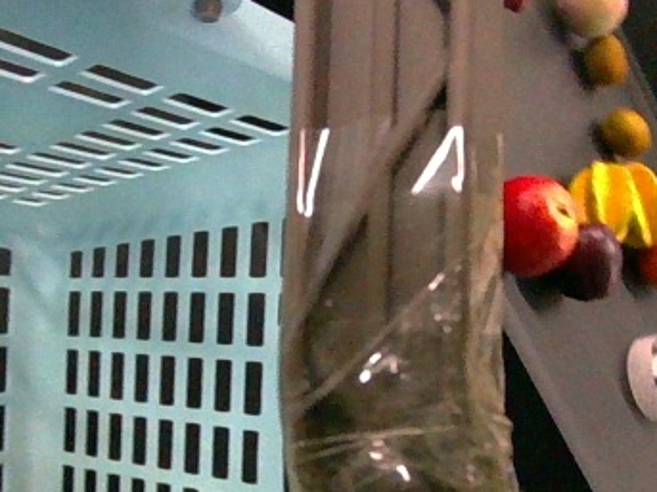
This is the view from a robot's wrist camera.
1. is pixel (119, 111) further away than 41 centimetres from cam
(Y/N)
N
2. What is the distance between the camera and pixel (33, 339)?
34.4 centimetres
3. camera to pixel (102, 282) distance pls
34.1 centimetres
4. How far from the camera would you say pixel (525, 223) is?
72.5 centimetres
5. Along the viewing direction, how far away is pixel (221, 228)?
28.5 centimetres
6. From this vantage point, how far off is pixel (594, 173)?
91.6 centimetres
